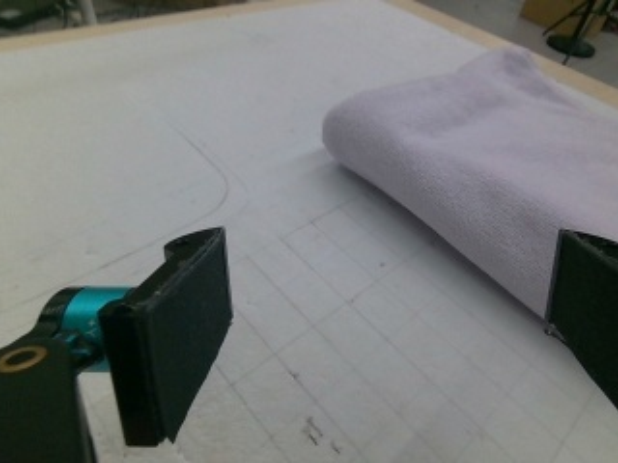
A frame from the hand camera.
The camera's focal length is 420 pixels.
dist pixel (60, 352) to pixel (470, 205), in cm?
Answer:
approximately 16.9 centimetres
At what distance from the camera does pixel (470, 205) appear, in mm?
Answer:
approximately 188 millimetres
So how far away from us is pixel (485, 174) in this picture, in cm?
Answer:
approximately 19.2 centimetres
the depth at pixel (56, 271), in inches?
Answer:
approximately 7.4 inches
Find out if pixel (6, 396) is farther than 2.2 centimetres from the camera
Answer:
yep
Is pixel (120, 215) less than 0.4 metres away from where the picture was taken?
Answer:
yep
